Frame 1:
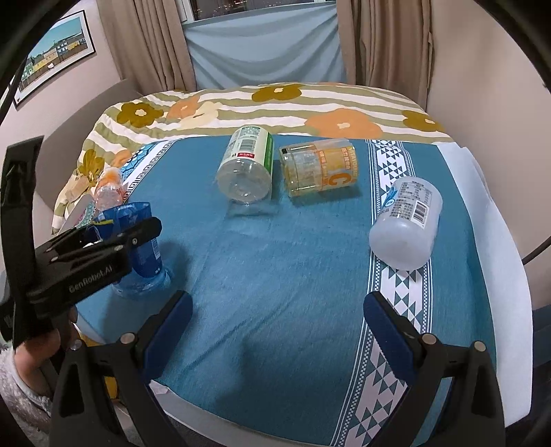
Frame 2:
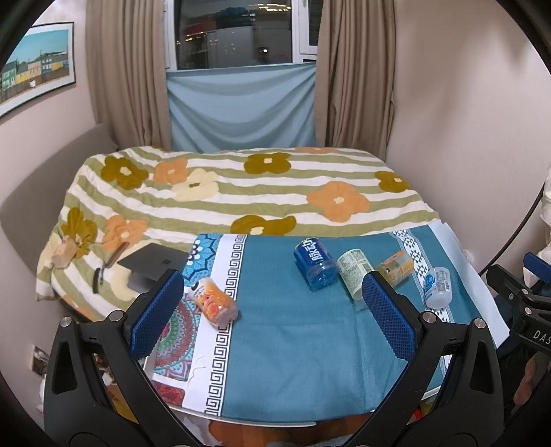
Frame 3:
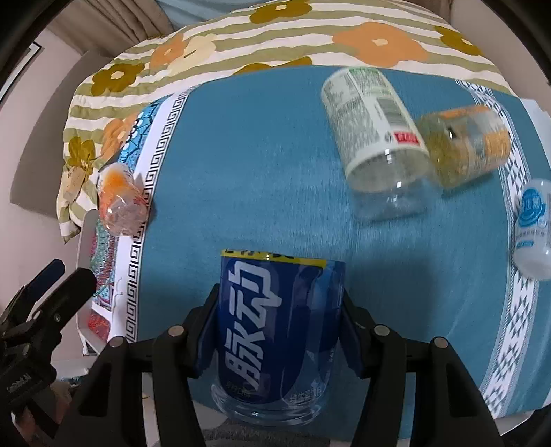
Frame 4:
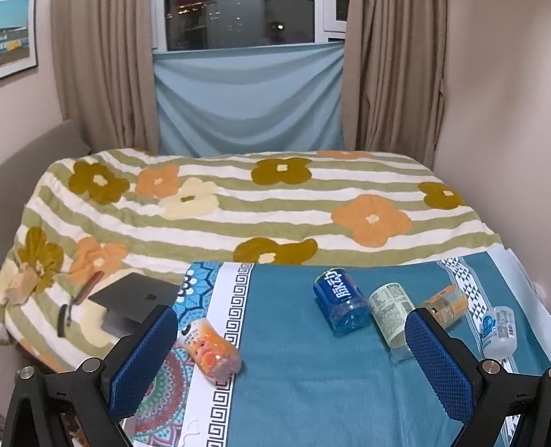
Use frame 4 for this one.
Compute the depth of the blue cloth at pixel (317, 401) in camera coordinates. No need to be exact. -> Approx. 30 centimeters.
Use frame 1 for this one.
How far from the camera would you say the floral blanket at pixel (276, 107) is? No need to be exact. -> Approx. 81 centimeters.
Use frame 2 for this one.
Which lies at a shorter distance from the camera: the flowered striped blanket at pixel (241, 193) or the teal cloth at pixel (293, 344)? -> The teal cloth.
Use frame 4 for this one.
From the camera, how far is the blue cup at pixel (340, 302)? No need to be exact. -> Approx. 37 centimeters.
